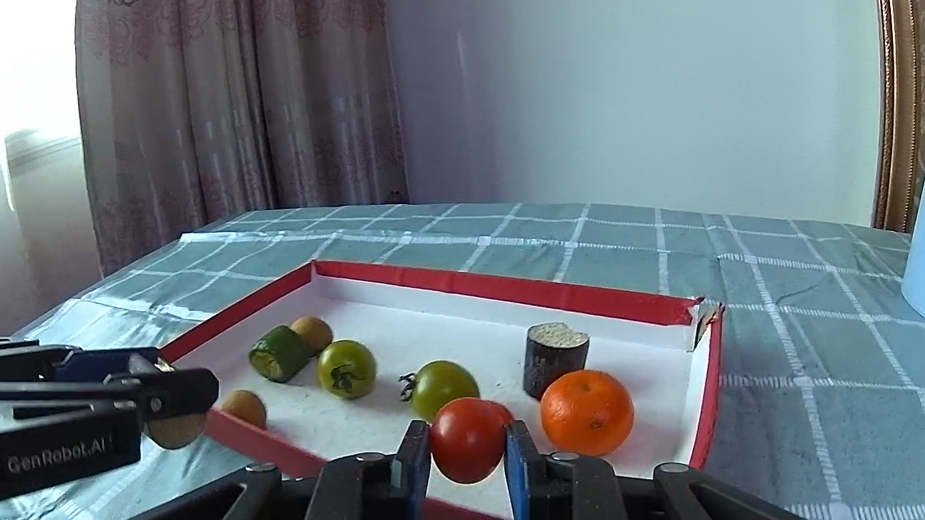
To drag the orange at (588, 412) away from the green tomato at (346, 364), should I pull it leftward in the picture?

no

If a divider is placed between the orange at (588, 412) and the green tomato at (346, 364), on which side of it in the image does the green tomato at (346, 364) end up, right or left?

left

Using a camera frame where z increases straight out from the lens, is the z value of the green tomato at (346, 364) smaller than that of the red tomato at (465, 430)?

no

